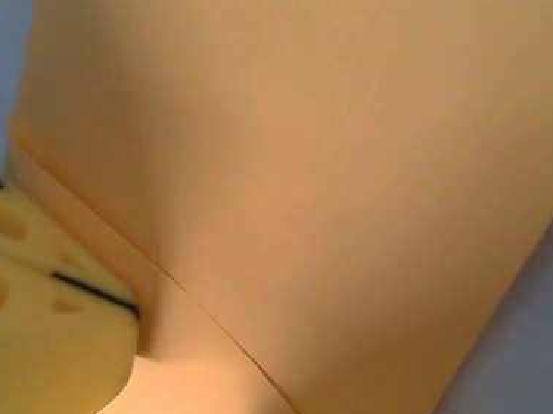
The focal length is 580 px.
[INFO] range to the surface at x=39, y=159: 0.117 m.
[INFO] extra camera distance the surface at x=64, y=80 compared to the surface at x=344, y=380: 0.028 m.
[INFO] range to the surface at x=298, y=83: 0.083 m.
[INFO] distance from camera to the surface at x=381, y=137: 0.077 m.
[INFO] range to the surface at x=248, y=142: 0.088 m.
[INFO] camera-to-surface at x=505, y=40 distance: 0.068 m.
